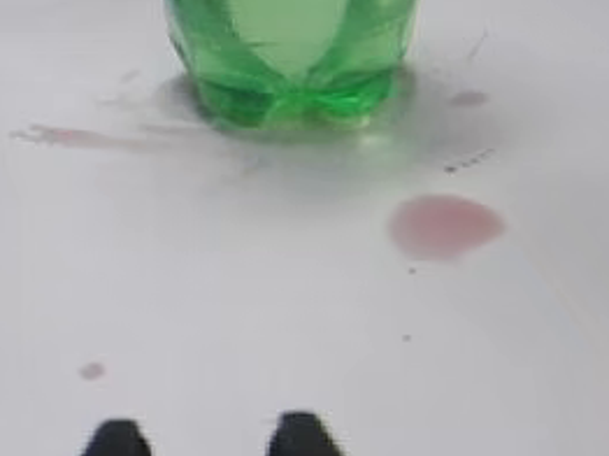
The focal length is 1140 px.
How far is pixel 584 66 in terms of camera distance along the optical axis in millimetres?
288

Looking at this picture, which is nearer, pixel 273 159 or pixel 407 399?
pixel 407 399

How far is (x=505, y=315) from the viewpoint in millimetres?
209

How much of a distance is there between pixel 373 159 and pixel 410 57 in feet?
0.167

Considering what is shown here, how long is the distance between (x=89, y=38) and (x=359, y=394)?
0.160 meters

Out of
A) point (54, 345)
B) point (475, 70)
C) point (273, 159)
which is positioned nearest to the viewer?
point (54, 345)

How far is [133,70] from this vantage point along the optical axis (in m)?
0.296

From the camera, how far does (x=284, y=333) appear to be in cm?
20.6

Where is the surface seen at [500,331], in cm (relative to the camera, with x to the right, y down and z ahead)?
(3.5, 1.8, 20.5)

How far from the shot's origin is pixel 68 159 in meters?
0.260

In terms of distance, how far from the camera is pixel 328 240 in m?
0.230

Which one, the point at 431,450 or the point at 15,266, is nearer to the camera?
the point at 431,450

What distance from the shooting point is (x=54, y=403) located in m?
0.192

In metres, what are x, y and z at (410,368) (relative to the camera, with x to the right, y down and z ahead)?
(0.018, 0.024, 0.198)

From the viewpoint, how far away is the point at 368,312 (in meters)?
0.211

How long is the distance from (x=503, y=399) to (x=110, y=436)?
9.5 cm

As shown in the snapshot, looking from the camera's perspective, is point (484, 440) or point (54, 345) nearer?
point (484, 440)

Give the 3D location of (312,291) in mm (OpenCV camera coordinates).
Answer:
(2, 12, 216)

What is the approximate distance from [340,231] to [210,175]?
0.036m

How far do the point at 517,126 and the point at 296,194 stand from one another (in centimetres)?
5.6

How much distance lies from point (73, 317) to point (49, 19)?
139mm

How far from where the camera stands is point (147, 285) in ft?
0.720

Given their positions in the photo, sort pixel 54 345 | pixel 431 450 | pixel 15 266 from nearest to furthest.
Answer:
pixel 431 450 < pixel 54 345 < pixel 15 266
